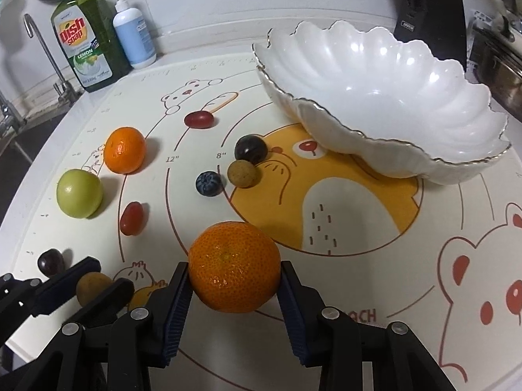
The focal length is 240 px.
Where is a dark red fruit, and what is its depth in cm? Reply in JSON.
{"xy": [131, 223], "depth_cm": 18.4}
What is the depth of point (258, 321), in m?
0.140
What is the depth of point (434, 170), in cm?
11.8
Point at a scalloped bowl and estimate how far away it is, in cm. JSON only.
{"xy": [372, 96], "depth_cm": 23.9}
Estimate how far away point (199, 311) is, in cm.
14.9
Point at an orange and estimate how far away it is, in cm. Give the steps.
Position in the image: (233, 259)
Edges: (188, 267), (280, 267)
Apparent size = 280 - 188 = 92 px
Actual size ≈ 4.2 cm
Depth = focal length · actual size / apparent size = 240 · 4.2 / 92 = 11.0 cm
